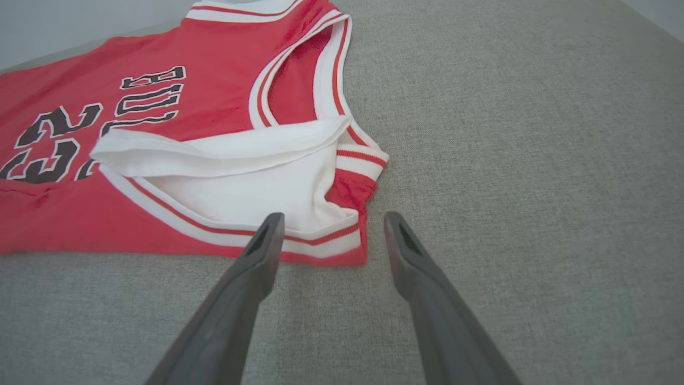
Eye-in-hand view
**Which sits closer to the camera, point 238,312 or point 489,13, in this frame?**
Point 238,312.

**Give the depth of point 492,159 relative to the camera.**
About 14.2 centimeters.

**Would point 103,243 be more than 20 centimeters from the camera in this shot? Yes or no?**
No.

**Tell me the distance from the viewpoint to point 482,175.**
About 13.8 centimeters.

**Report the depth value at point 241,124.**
About 17.2 centimeters.

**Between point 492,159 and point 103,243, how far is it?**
About 21.7 centimeters.

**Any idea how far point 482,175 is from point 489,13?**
About 17.8 centimeters.

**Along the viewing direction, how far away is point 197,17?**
About 24.9 centimeters.

